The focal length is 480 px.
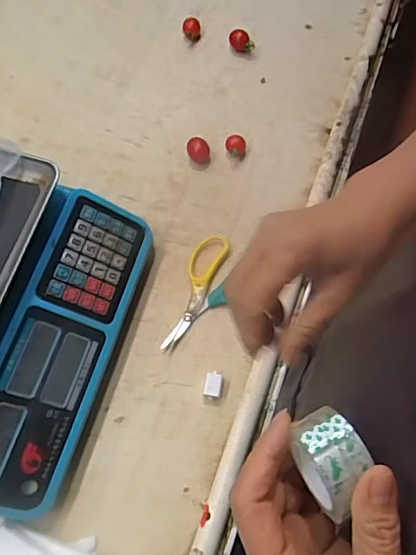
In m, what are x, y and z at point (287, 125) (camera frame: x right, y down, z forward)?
(0.113, -0.215, 0.665)

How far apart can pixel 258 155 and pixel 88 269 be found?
28.0cm

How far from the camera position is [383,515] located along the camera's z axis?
0.210 metres

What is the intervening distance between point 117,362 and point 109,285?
3.63 inches

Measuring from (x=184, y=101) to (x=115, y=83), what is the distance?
0.351ft

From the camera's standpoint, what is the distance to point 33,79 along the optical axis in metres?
0.713

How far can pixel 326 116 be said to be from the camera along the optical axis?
67.0cm

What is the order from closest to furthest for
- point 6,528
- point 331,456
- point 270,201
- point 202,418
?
point 331,456 → point 6,528 → point 202,418 → point 270,201

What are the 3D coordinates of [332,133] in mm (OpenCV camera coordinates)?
(171, -197, 640)

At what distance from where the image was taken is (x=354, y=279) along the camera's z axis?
0.972ft

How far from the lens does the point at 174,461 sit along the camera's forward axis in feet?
1.757

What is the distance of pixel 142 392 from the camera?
559mm

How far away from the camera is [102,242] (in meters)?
0.548

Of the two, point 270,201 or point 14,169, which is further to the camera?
point 270,201

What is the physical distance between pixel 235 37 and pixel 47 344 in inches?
20.07

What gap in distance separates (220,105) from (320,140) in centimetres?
15.2

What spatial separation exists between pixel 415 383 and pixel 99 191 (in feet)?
1.637

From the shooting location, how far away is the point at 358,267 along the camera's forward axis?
0.295 metres

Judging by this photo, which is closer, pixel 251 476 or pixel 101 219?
pixel 251 476

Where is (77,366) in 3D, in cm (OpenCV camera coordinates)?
(-13.5, 9.2, 51.9)

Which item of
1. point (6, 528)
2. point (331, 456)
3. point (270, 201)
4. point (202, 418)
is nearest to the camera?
point (331, 456)

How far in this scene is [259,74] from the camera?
697 mm
